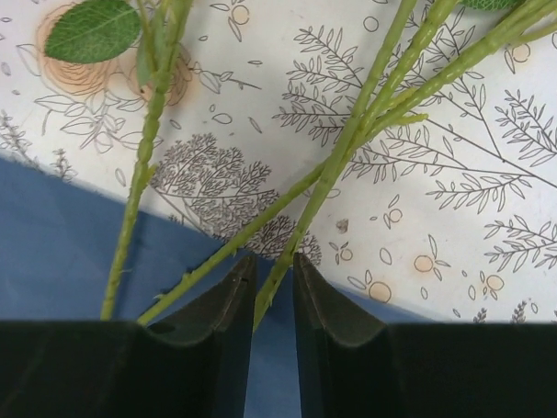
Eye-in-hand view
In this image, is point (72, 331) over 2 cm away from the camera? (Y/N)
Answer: Y
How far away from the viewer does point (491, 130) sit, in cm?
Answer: 15.4
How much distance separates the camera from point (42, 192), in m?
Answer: 0.175
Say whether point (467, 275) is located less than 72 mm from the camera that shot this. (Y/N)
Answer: N
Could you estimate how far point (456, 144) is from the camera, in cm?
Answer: 15.6
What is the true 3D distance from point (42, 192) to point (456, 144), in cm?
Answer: 19.4
